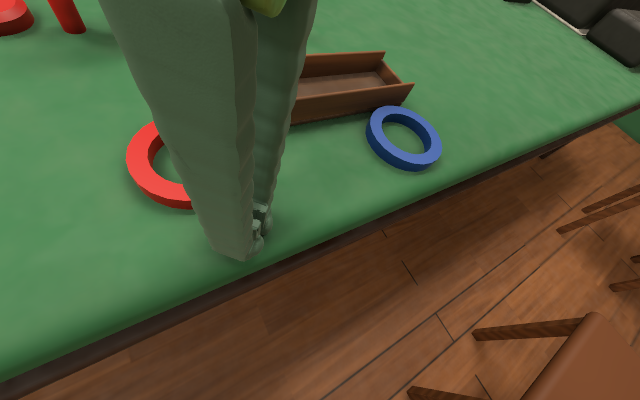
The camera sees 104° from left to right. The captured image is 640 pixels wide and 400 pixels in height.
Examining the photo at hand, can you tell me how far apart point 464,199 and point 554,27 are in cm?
80.9

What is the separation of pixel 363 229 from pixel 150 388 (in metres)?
0.818

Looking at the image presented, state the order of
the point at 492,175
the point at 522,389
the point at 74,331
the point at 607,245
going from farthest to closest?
the point at 607,245, the point at 522,389, the point at 492,175, the point at 74,331

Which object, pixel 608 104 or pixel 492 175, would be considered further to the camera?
pixel 608 104

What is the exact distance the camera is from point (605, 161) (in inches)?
82.84

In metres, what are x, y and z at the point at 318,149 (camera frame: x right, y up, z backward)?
(-0.002, 0.061, -0.305)

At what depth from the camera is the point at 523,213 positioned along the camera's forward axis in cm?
150.1

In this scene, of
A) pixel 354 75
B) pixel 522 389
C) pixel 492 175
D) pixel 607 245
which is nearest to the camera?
pixel 354 75

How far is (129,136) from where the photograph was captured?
249mm

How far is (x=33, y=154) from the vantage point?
0.217 meters

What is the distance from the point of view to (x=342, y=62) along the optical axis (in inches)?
14.34

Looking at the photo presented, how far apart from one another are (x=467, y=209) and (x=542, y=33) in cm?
83.1

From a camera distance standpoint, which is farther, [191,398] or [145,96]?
[191,398]

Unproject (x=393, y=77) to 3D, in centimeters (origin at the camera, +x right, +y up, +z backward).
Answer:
(11.2, 18.7, -38.6)

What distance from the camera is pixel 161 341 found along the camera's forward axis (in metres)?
0.768

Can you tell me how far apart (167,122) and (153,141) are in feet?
0.641

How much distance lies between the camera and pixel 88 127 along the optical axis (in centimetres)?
24.3

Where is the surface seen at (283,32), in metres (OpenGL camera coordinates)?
(-0.015, 0.068, -0.102)

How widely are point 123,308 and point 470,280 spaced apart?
1321mm

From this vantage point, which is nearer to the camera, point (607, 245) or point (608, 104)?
point (608, 104)

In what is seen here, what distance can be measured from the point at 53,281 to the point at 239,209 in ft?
0.552

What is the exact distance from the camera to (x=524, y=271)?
1.276 m

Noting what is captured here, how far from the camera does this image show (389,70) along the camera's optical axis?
389mm
